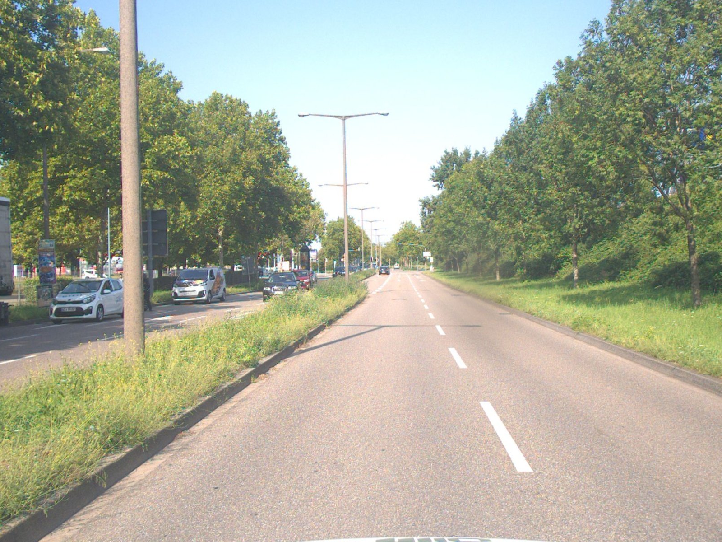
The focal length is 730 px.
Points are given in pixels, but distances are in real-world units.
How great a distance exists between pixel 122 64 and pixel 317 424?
4.40m

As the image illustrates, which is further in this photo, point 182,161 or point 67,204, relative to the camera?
point 67,204

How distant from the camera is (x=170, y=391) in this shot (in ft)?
24.2

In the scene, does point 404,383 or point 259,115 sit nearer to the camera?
point 404,383

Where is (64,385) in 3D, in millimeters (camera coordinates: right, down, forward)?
(-2927, 1084, 7358)

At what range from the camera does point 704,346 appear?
10.9m

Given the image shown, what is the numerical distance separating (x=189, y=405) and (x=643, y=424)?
178 inches

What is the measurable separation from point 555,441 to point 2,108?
62.1 feet

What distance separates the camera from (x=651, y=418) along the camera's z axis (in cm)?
755

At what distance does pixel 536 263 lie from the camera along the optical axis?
189ft

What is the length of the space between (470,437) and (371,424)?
1.09 m

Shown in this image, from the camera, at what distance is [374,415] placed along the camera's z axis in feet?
25.4

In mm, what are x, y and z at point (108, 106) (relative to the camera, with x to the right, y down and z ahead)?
(-11238, -6993, 33050)

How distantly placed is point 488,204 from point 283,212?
31.4 meters

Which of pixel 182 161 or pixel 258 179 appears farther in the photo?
pixel 258 179

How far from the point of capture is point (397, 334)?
1748 cm

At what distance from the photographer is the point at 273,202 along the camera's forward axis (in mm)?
61632

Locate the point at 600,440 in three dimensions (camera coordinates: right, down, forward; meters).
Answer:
(2.22, 1.50, 6.67)

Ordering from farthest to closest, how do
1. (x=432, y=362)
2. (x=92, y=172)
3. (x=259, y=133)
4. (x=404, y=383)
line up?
1. (x=259, y=133)
2. (x=92, y=172)
3. (x=432, y=362)
4. (x=404, y=383)

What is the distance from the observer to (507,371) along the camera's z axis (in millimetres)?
11203

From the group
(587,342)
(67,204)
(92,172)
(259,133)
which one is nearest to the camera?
(587,342)

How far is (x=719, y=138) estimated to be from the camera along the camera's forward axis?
58.4 ft

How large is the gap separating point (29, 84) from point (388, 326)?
11816 millimetres
